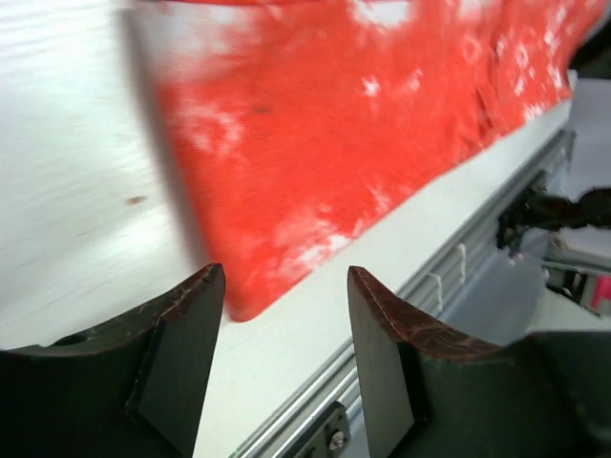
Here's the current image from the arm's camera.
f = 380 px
Camera-to-spot at <14, 277> range?
Answer: 6.0 in
Camera-to-spot at <153, 29> range?
Answer: 6.4 in
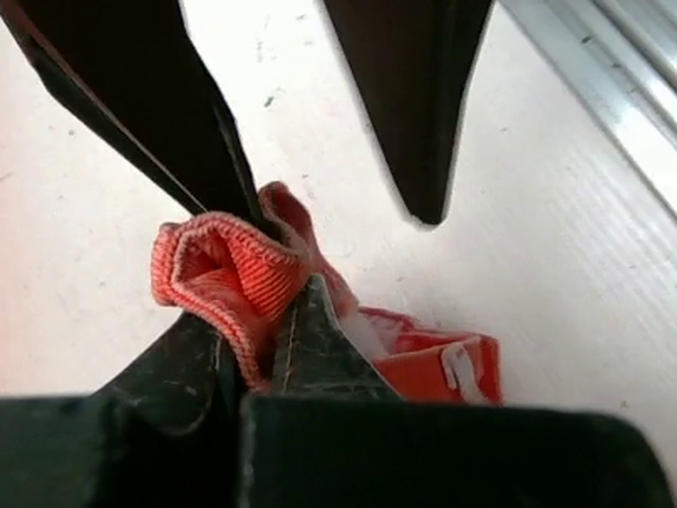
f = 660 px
Camera-to-spot at <577, 163> range?
Answer: 13.9 in
Camera-to-spot at <426, 436> range?
Answer: 1.3 in
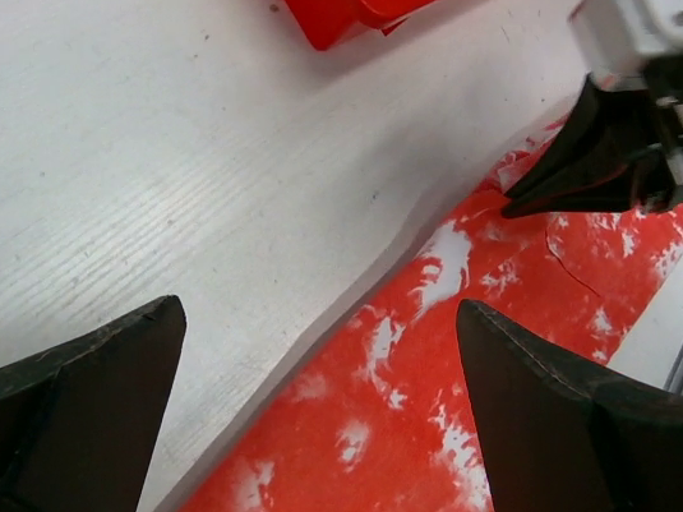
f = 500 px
Camera-to-spot at <582, 441> range?
Answer: 2.9 in
Camera-to-spot at <92, 484> range?
Answer: 3.8 in
